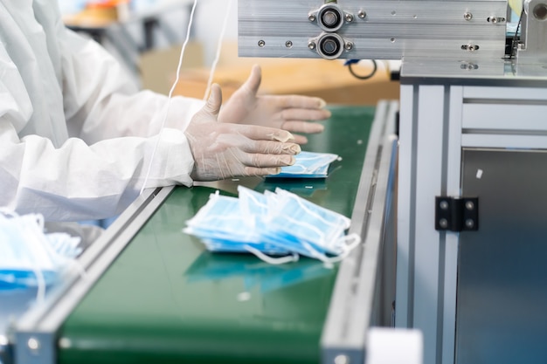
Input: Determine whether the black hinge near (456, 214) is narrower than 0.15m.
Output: yes
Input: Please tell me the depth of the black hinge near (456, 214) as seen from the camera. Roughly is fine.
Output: 1.7m
